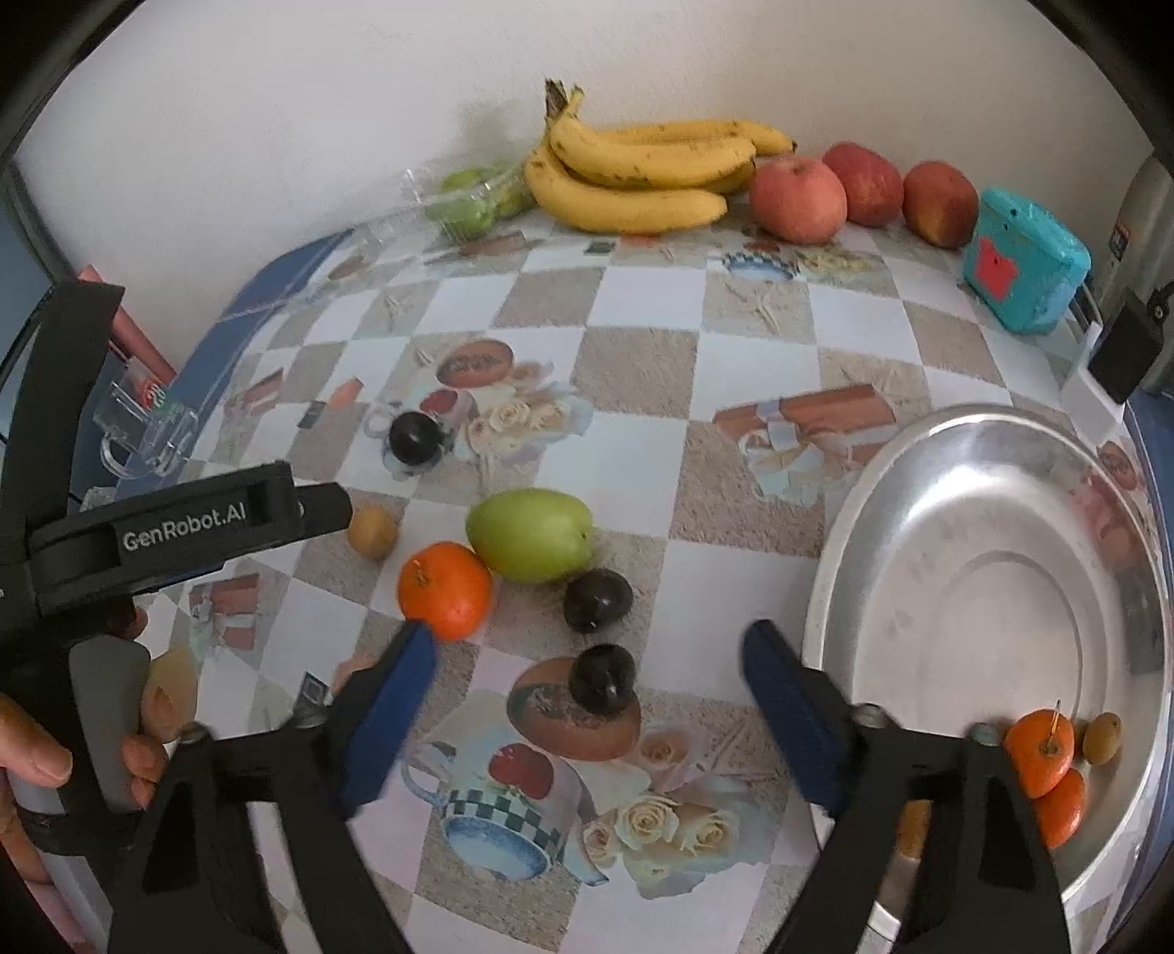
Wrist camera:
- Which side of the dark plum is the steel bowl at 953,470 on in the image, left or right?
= right
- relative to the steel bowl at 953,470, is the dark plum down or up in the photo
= down
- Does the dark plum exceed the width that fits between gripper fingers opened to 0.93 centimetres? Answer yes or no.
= Yes
